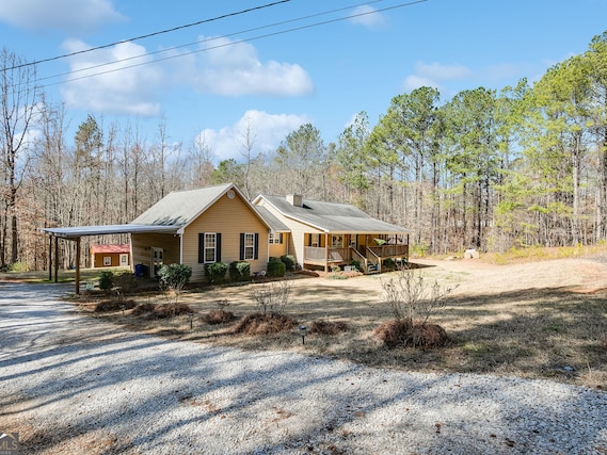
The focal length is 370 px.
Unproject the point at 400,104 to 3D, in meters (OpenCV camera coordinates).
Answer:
(8.81, -11.16, 33.97)

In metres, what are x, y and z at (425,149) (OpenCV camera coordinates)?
(11.25, -7.23, 34.71)

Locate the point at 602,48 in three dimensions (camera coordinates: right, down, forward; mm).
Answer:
(17901, -10755, 22780)

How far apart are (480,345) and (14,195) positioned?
26981 mm

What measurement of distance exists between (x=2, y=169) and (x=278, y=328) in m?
26.8

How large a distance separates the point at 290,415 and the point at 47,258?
94.6 ft

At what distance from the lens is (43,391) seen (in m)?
5.36

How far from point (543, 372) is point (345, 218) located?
22705 millimetres

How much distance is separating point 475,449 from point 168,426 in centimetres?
328

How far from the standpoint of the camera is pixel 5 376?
19.6ft

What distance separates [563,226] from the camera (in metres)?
29.4

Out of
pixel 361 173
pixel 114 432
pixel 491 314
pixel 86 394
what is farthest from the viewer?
pixel 361 173

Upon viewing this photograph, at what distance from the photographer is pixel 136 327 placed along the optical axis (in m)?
9.03

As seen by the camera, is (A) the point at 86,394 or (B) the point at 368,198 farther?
(B) the point at 368,198

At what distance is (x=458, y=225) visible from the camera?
1464 inches

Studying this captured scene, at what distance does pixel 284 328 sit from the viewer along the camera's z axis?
322 inches

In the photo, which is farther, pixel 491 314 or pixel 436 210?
pixel 436 210

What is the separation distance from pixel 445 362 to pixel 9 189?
2680cm

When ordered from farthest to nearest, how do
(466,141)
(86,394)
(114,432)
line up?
(466,141) > (86,394) > (114,432)

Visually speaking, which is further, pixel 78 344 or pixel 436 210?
pixel 436 210

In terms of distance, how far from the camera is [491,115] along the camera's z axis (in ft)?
105

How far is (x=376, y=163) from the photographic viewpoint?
120ft

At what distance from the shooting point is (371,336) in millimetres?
7334
